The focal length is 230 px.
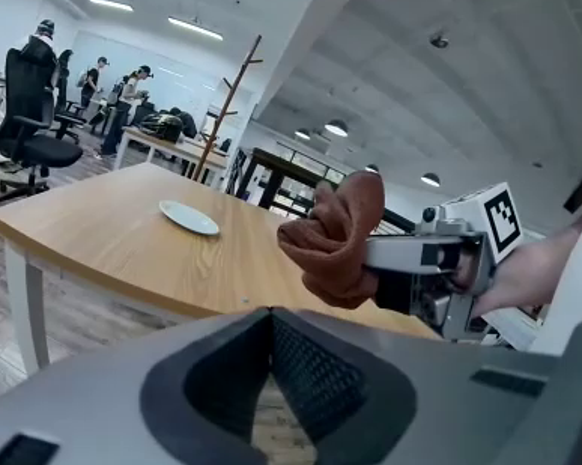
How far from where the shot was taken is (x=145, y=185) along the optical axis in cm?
60.2

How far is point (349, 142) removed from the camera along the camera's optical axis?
19.666 ft

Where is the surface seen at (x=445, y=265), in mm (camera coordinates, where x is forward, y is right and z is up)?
(204, 150, -36)

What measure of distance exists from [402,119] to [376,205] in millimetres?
6020

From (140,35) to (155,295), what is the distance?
6.887m

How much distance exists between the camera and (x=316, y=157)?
19.852ft

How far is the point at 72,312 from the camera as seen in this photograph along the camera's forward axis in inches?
33.98

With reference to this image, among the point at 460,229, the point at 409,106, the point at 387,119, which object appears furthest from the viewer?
the point at 387,119

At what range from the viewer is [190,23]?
3180 mm

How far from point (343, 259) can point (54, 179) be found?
287.7cm

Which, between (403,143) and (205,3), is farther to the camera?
(403,143)

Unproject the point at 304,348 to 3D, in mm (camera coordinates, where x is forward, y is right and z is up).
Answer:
(87, 6, -46)

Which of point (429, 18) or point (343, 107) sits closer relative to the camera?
point (429, 18)

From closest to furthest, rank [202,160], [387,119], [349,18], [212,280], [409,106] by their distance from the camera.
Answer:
1. [212,280]
2. [202,160]
3. [349,18]
4. [409,106]
5. [387,119]

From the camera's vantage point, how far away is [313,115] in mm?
5837

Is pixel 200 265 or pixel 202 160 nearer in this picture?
pixel 200 265

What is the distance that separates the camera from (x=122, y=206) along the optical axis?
1.402 ft

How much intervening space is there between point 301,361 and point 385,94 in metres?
5.495

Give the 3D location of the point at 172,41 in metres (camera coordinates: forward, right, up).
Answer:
(3.903, -2.888, 4.673)

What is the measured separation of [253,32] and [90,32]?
453.7 centimetres

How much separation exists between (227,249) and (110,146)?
4207mm

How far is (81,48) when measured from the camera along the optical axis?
3.077 meters

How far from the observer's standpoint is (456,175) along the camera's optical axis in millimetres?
5837
